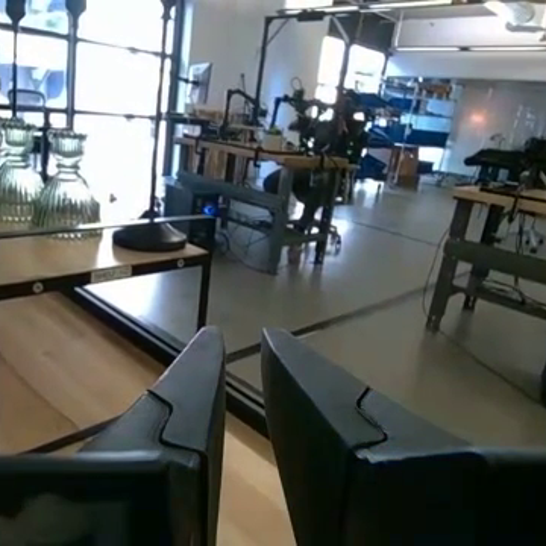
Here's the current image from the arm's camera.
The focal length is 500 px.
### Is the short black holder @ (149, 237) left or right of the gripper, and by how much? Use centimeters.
left 6.0

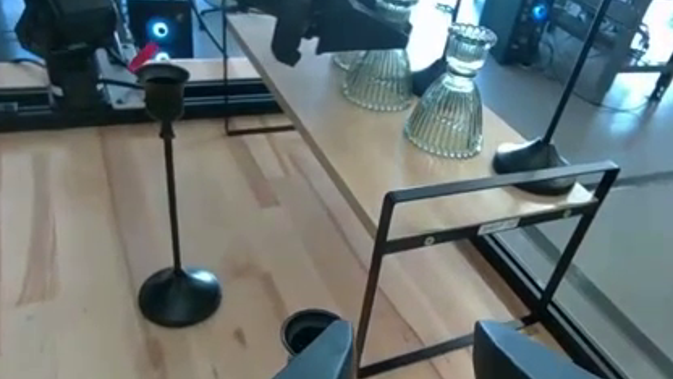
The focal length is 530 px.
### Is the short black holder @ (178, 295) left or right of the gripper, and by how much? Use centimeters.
left 17.8

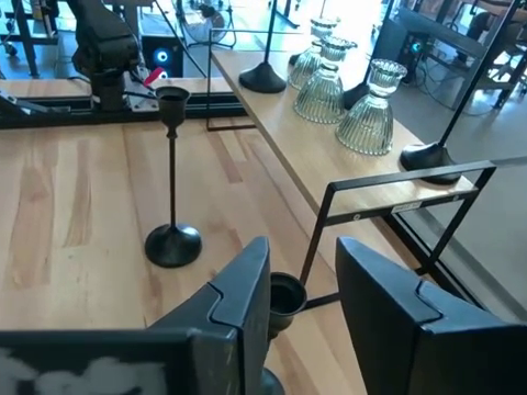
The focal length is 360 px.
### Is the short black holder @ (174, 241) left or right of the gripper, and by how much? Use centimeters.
left 13.4

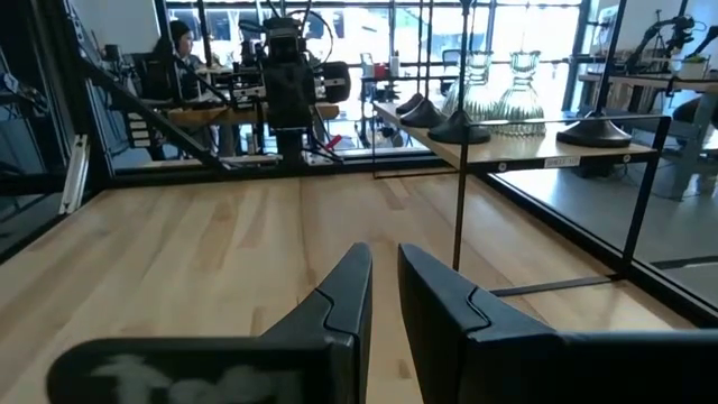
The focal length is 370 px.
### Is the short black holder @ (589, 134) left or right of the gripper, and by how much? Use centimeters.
right 22.6

